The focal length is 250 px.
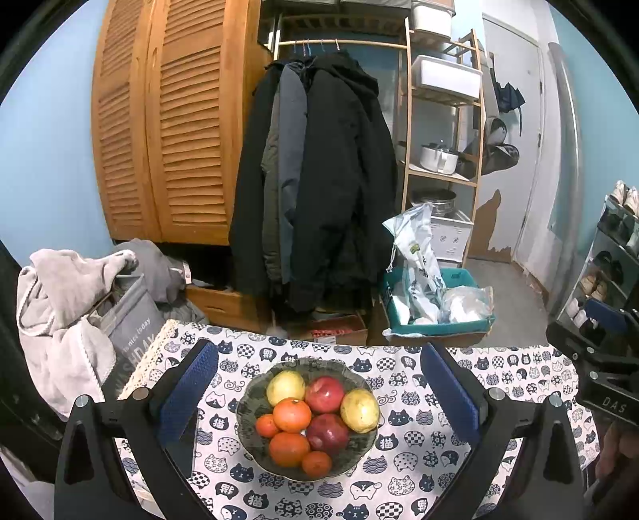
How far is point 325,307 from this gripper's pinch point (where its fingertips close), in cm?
86.9

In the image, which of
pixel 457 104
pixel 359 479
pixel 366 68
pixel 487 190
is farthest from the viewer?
pixel 487 190

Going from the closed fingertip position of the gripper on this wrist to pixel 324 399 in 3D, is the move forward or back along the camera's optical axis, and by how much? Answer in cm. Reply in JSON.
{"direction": "forward", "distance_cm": 24.1}

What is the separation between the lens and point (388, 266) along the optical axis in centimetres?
71.6

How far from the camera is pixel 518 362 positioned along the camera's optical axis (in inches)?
17.27

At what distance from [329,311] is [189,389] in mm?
908

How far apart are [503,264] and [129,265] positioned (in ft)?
7.837

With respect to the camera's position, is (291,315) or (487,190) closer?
(291,315)

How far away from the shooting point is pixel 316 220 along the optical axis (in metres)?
0.588

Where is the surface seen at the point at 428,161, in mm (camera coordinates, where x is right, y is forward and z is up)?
(406, 774, 399)

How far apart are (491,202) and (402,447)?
5.867ft

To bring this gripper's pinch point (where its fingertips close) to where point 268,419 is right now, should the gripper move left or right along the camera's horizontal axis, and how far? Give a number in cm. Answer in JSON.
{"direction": "left", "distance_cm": 8.5}

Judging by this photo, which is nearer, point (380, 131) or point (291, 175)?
point (291, 175)

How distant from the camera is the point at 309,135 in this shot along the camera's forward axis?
0.540 meters

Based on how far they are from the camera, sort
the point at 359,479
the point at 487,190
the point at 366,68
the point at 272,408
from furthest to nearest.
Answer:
the point at 487,190
the point at 366,68
the point at 272,408
the point at 359,479

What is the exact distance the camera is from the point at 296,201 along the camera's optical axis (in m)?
0.594

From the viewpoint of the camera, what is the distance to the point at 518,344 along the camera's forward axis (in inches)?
36.91

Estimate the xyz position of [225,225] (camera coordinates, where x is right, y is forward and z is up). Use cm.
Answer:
(-30.3, 75.4, 14.4)

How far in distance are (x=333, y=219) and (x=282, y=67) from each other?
1.631ft

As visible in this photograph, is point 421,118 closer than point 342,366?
No

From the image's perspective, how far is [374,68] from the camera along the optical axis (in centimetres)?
78.9

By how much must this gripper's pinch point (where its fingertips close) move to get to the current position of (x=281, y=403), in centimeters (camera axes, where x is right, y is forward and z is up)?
(-5.8, 21.8, -17.9)

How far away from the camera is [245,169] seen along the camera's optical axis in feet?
1.999

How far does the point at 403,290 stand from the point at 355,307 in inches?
11.70

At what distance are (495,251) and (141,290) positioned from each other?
86.99 inches

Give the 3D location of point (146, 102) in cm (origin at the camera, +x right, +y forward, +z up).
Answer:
(-58.3, 53.1, 57.1)

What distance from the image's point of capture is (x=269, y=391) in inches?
15.72
